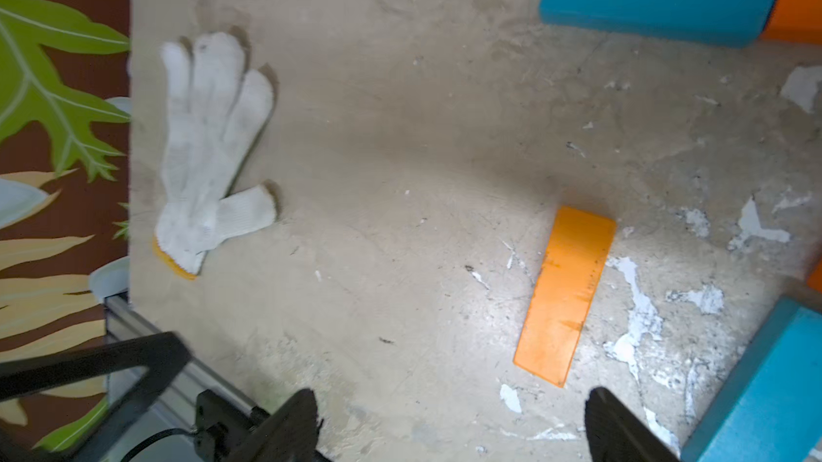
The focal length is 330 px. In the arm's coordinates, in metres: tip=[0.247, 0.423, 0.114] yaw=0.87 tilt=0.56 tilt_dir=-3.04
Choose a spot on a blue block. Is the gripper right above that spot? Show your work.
Blue block: at (804, 368)
Going straight down, the gripper lands at: (527, 298)
Offset right in the image ≈ 0.115 m
Offset up in the image ≈ -0.009 m
Image right, in the arm's axes = (cos(yaw), sin(yaw)) = (cos(0.87), sin(0.87)) = (0.645, 0.764)
Image up, in the arm's axes = (-sin(yaw), cos(yaw)) = (-0.764, 0.645)
Move = offset right × image right + offset up × image up = 0.115 × (0.645, 0.764) + (-0.009) × (-0.764, 0.645) = (0.081, 0.082) m
Goal = tip + move = (0.247, 0.423) + (0.081, 0.082) = (0.328, 0.505) m
Distance to move = √(0.081² + 0.082²) = 0.115 m
Lined up (within 0.02 m)? 0.115 ≥ 0.02, so no
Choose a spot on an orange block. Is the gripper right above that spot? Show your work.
Orange block: at (583, 232)
Going straight down, the gripper lands at: (527, 298)
Offset right in the image ≈ 0.030 m
Offset up in the image ≈ 0.039 m
Image right, in the arm's axes = (cos(yaw), sin(yaw)) = (cos(0.87), sin(0.87)) = (0.645, 0.764)
Image up, in the arm's axes = (-sin(yaw), cos(yaw)) = (-0.764, 0.645)
Move = offset right × image right + offset up × image up = 0.030 × (0.645, 0.764) + 0.039 × (-0.764, 0.645) = (-0.010, 0.048) m
Goal = tip + move = (0.247, 0.423) + (-0.010, 0.048) = (0.237, 0.471) m
Distance to move = √((-0.010)² + 0.048²) = 0.049 m
Lined up (within 0.02 m)? 0.049 ≥ 0.02, so no
